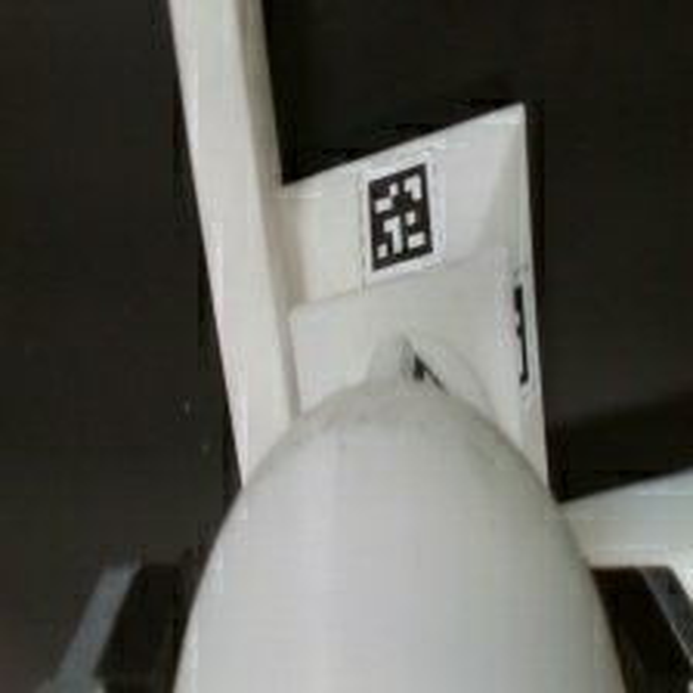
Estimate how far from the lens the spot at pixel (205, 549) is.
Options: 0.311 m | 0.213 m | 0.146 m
0.213 m
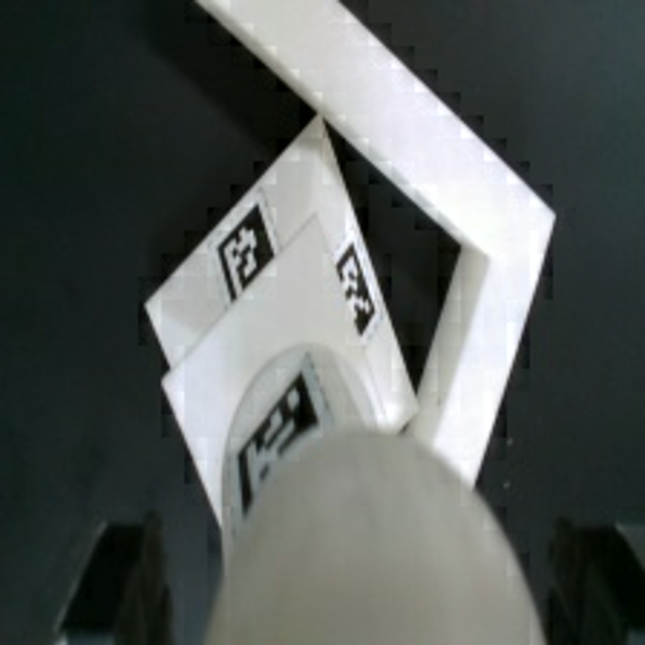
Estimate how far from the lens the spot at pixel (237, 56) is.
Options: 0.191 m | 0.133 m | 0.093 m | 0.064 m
0.191 m
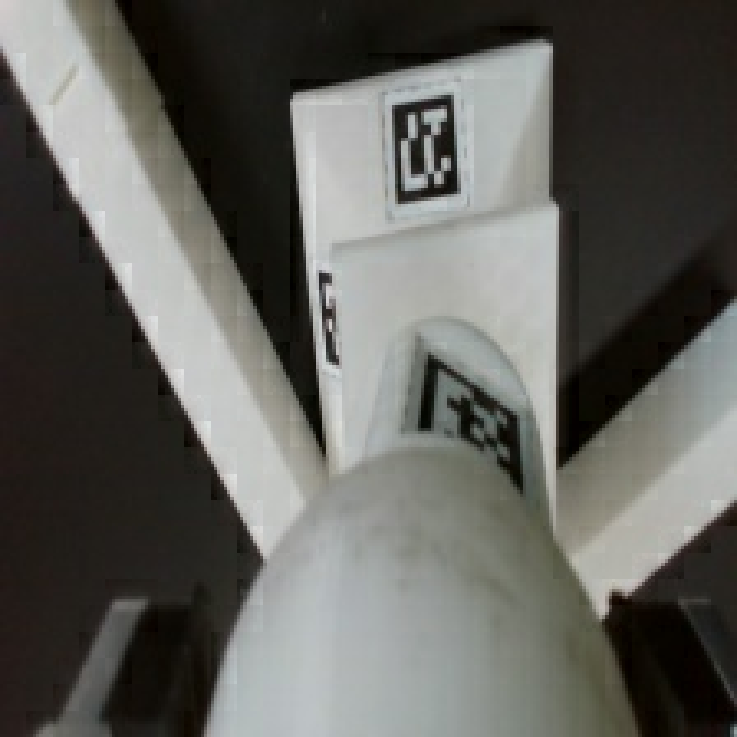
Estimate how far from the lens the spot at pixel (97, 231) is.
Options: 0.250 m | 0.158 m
0.158 m
